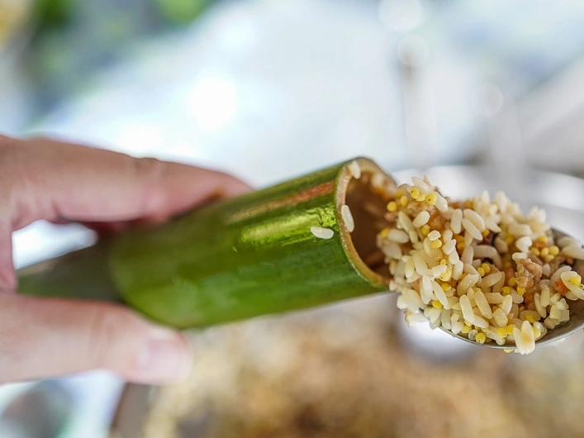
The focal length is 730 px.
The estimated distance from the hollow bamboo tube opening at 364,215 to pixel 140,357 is 11 cm.
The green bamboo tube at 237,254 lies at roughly 25 cm from the camera.
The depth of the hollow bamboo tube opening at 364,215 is 25 cm.
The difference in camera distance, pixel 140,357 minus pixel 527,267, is 6 cm.
